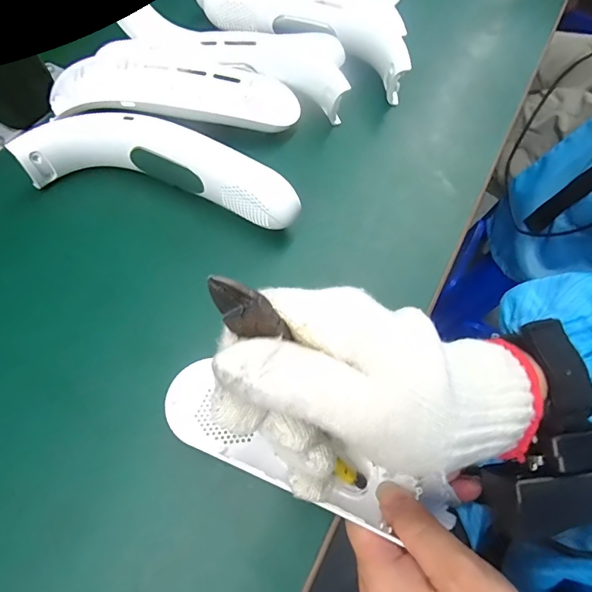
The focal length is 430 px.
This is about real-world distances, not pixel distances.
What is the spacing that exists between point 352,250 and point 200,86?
0.596 feet

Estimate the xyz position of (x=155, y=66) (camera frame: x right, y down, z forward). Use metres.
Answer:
(-0.110, -0.180, 0.338)

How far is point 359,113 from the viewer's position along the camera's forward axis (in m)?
0.384

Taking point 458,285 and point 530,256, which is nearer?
point 530,256

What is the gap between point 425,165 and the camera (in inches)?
14.30

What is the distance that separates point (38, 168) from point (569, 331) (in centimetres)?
34.8

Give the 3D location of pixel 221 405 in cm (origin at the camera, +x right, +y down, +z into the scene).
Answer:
(-3.1, 4.6, 18.1)

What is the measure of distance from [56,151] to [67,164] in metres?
0.011

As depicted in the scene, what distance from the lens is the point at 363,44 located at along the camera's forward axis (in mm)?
378

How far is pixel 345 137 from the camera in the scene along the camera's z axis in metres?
0.372

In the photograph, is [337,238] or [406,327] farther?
[337,238]

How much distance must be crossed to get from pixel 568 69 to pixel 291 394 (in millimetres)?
812

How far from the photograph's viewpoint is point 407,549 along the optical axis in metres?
0.224

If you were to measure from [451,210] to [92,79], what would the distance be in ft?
0.968

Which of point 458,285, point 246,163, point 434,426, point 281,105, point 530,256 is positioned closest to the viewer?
point 434,426

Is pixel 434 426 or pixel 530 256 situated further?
pixel 530 256

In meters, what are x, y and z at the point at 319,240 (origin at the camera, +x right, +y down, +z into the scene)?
(0.018, -0.042, 0.327)

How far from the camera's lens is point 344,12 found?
0.374m

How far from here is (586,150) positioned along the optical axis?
633mm

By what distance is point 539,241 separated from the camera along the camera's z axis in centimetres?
71.1

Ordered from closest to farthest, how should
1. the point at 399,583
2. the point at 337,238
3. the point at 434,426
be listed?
1. the point at 434,426
2. the point at 399,583
3. the point at 337,238

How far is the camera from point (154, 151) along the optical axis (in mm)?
299

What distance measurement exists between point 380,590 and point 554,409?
0.123 metres
